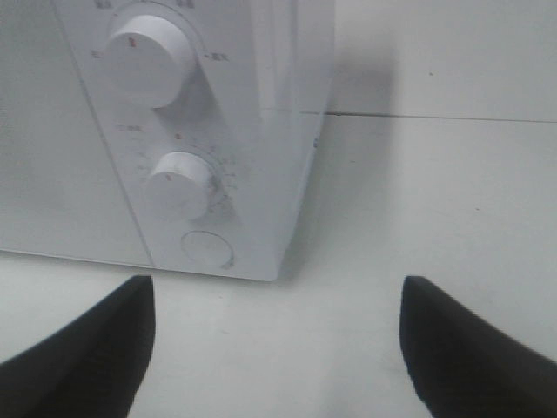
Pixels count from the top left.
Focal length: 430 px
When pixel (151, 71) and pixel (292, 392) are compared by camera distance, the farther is pixel (292, 392).
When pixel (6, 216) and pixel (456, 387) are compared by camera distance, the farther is pixel (6, 216).
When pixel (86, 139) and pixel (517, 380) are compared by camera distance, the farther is pixel (86, 139).
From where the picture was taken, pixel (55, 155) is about 26.3 centimetres away.
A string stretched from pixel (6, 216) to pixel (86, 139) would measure 11.8 centimetres.
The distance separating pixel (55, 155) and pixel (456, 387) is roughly 25.0 centimetres.
